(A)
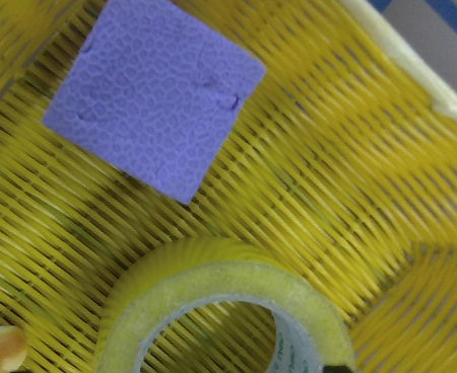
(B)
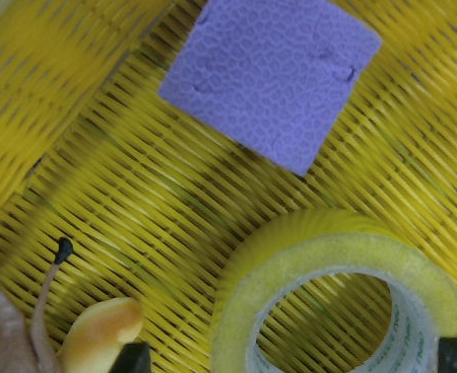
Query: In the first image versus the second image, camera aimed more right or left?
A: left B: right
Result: B
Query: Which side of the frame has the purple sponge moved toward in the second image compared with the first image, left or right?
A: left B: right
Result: B
